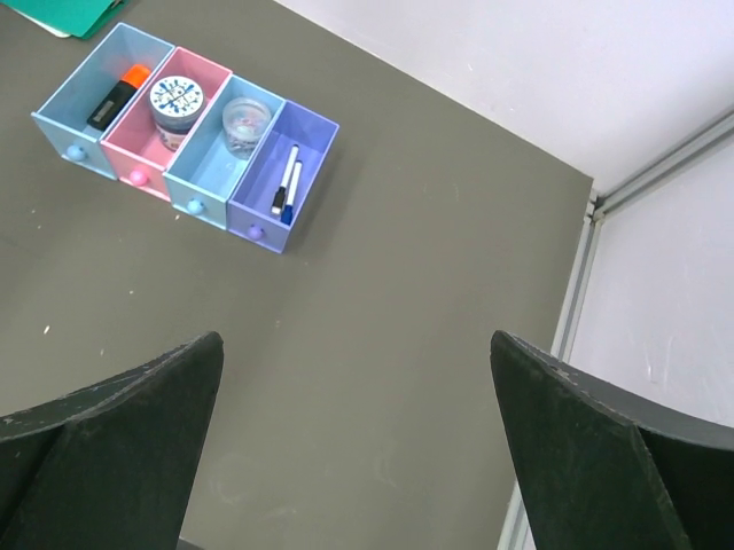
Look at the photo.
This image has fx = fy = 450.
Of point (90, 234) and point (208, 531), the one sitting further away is point (90, 234).
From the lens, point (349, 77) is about 69 cm away.
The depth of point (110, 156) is 50 cm.
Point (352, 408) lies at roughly 53 cm from the camera.
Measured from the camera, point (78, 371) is 47 cm away.
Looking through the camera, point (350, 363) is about 55 cm away.
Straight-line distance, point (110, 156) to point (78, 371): 24 cm.
